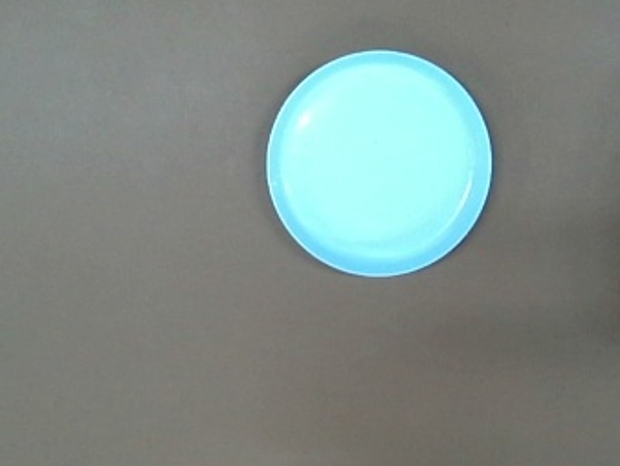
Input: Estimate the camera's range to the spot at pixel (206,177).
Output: 62 cm
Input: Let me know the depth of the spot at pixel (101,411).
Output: 65 cm
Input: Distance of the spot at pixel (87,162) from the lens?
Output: 62 cm
